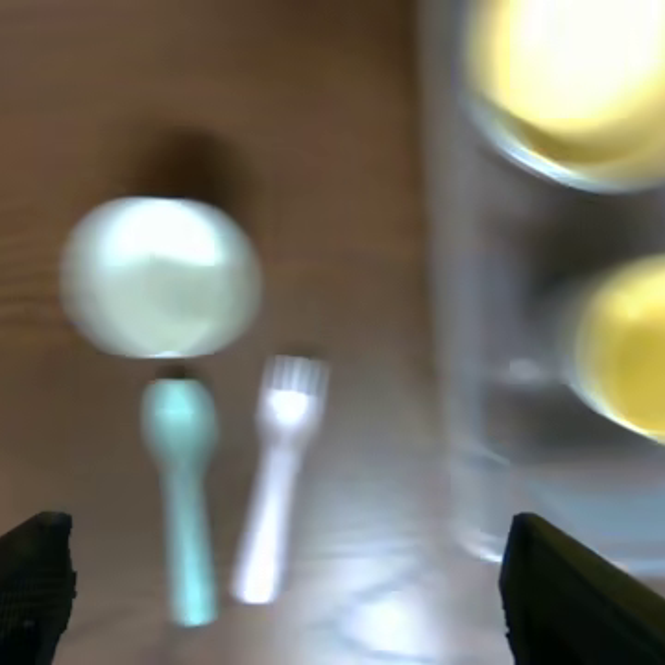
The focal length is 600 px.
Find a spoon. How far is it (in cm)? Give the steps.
Pixel: (176, 499)
Edges: (175, 379), (196, 624)
Size in pixels = √((196 - 175)² + (624 - 379)²) = 246 px
Real size ≈ 15.9 cm
Distance = focal length × real size / size in pixels = 600 × 15.9 / 246 = 38.8 cm
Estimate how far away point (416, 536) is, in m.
0.37
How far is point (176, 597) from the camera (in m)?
0.39
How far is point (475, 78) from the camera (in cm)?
28.5
